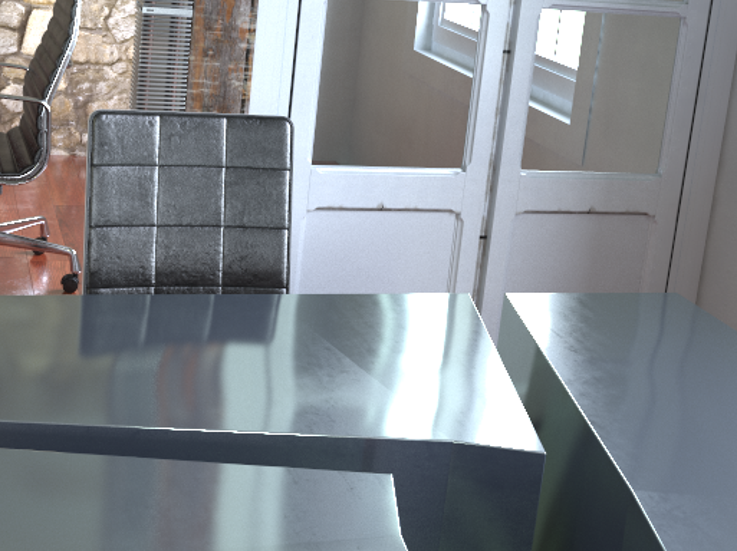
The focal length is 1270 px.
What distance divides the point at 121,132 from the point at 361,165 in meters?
0.73

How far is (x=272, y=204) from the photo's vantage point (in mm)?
2644

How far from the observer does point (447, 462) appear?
74.0 inches

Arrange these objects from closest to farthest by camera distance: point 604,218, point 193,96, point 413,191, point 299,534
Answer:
point 299,534 < point 193,96 < point 413,191 < point 604,218

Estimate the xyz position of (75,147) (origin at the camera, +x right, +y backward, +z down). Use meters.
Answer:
(-1.36, -5.80, -0.59)

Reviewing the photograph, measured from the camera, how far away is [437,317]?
2.35 meters

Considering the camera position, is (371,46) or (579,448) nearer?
(579,448)

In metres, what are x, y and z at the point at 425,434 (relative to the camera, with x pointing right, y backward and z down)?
(0.08, -1.88, 0.23)

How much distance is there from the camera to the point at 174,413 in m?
1.84

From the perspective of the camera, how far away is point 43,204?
198 inches

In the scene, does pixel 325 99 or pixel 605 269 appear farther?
pixel 605 269

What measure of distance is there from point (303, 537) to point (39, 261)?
3.01 meters

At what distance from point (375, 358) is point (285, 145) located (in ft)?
2.21

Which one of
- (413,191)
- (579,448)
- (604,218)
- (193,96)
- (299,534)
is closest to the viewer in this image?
(299,534)

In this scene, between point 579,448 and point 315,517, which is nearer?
point 315,517

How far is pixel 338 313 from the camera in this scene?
231 cm

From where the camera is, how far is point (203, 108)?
9.48 ft

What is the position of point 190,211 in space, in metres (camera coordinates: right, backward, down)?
(-0.37, -2.60, -0.13)

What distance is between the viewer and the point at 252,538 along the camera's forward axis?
1.55 metres

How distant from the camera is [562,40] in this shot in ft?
10.3

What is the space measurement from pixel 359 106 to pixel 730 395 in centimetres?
122

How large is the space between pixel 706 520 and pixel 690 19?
1.81 m

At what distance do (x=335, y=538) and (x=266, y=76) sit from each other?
1560mm
